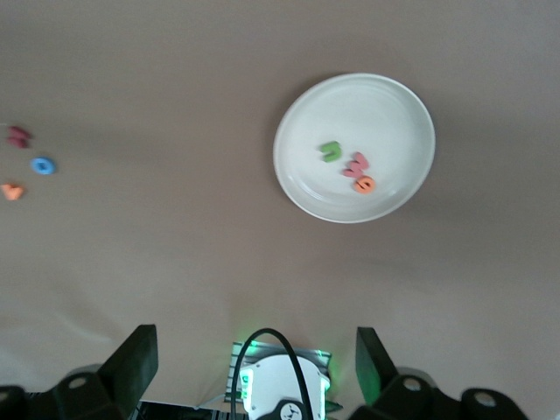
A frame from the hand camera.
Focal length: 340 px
1. I'd like the distance from the camera to the point at <14, 63>. [cm] Leave out the unit.
39.9
2. I'd like the distance from the camera to the point at <94, 99>. [cm] Leave out the unit.
41.8
3. I'd like the distance from the camera to the point at <453, 40>. [cm] Leave out the unit.
37.4
4. I'd like the distance from the camera to the point at <504, 351>. [cm] Leave out the unit.
64.5
5. I'd like the distance from the camera to the point at <109, 381>. [cm] Leave out the unit.
11.2
6. I'd like the distance from the camera to the point at <273, 242>. [cm] Leave out the unit.
52.6
7. How far back from the lens is the point at <458, 106>? [cm] Leave out the unit.
41.0
